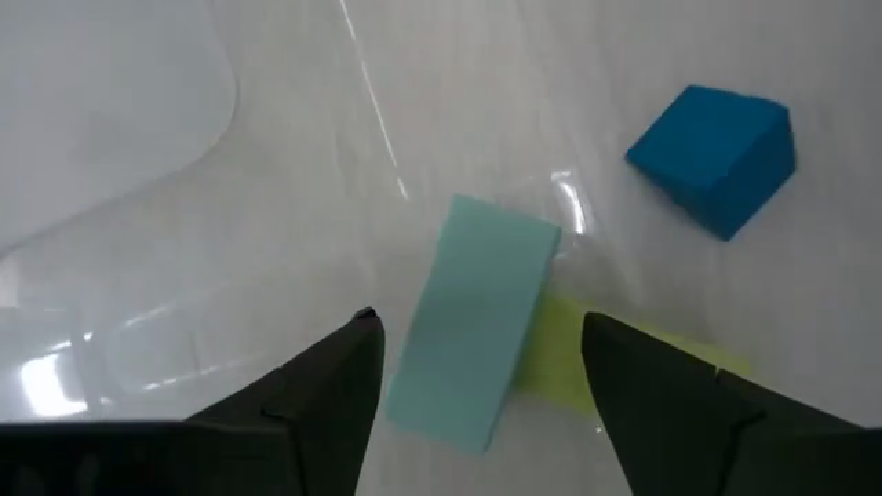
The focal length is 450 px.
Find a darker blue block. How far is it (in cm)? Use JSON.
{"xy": [714, 155], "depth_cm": 11.8}
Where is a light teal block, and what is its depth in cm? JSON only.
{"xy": [469, 338], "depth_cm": 10.6}
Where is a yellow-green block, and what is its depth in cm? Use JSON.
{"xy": [557, 357], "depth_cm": 12.5}
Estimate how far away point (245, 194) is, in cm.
14.7
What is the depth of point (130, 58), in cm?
15.3
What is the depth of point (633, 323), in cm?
13.3
